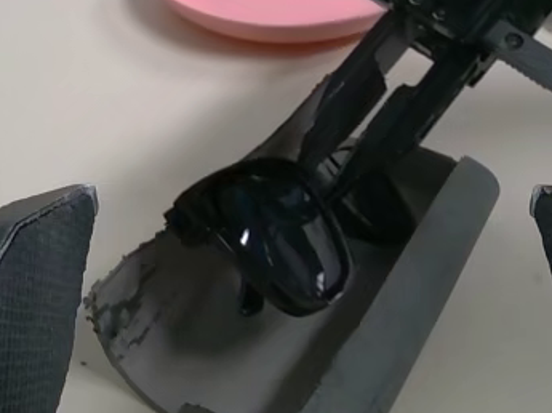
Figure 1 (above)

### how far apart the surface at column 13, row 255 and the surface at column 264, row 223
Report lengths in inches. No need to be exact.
6

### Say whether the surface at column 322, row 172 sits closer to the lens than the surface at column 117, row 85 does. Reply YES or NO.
YES.

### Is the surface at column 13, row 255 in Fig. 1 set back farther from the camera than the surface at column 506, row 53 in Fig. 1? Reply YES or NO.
NO.

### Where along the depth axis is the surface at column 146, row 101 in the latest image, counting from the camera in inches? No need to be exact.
13

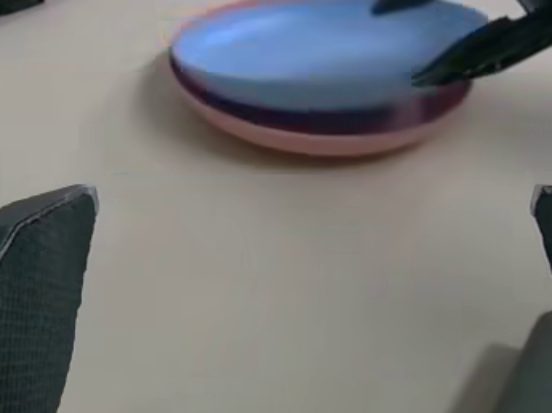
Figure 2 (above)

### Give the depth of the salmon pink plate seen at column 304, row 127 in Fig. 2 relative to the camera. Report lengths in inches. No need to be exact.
13

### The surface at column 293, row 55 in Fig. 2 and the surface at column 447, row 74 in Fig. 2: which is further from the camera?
surface at column 293, row 55 in Fig. 2

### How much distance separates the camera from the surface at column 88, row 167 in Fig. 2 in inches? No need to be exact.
13

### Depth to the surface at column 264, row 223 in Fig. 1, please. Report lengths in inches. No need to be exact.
8

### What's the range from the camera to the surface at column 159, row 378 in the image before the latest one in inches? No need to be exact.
9

